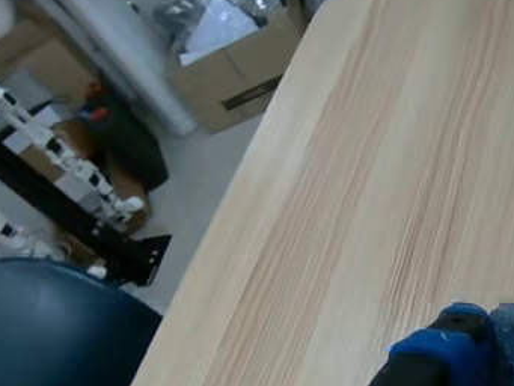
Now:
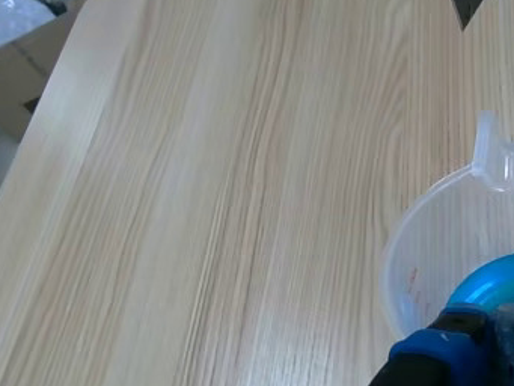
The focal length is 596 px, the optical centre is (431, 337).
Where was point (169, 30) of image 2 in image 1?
[389, 30]
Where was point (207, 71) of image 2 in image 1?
[420, 64]
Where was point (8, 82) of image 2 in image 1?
[213, 82]
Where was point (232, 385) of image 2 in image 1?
[430, 309]
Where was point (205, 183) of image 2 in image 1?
[414, 152]
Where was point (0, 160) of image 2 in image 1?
[196, 149]
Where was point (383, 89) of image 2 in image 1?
out of view
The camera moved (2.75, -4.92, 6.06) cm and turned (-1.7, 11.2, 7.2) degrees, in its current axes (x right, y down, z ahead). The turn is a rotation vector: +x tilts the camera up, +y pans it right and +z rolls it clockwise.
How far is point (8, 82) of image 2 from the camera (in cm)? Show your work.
In image 1: (213, 82)
Lens distortion: too large to triangulate
Depth by eye: about 175.8 cm
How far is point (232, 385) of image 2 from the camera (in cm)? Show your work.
In image 1: (430, 309)
Lens distortion: small
Without the rotation = (430, 309) rotated by (1.7, -11.2, -7.2) degrees = (307, 298)
Parallax in y = 298 - 385 = -87 px
Pixels from centre = 298 - 337 = -39 px
Depth = (focal length * move down - pixels from centre * move ahead) / parallax = (596 * (-4.92) - (-39) * 6.06) / (-87) = (-2932.32 - (-236.34)) / (-87) = -2695.98 / (-87) = 31.0 cm
